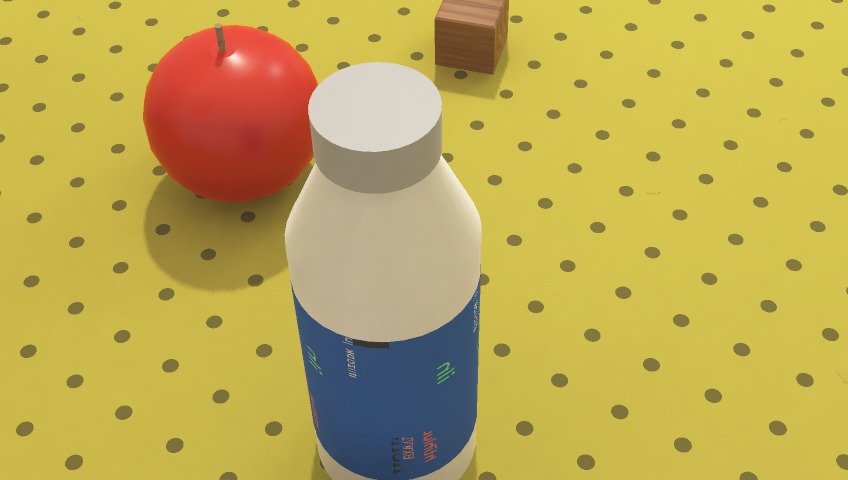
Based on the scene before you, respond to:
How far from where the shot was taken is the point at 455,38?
1.539ft

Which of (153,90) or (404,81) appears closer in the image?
(404,81)

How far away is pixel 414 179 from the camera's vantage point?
0.863 feet

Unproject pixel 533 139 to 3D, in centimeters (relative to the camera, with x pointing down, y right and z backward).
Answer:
(-3.9, 4.2, -45.3)

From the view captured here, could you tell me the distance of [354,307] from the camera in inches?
10.98

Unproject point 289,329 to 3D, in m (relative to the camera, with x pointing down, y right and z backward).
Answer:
(0.030, -0.045, -0.393)

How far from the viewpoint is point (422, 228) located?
272 mm

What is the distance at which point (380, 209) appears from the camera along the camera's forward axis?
0.875 feet

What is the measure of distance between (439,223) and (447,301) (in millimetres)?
21

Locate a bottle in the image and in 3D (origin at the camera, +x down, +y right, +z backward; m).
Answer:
[386,281], at (0.010, -0.009, -0.275)

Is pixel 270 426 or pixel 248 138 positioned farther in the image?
pixel 248 138

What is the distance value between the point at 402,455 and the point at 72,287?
148mm

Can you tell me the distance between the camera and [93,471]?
14.11 inches

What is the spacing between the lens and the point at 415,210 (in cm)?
26.9

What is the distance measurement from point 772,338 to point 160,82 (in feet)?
0.732

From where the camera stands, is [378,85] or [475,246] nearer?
[378,85]

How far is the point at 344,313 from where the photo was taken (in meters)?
0.282
